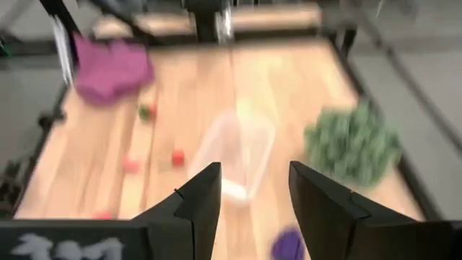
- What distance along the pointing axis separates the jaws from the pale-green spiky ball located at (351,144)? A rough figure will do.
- It's 22cm.
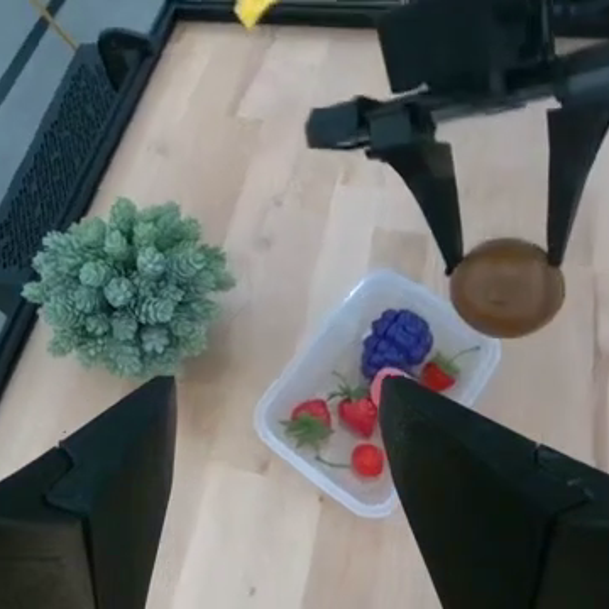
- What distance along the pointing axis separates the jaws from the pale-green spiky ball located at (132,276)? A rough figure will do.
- It's 29cm.
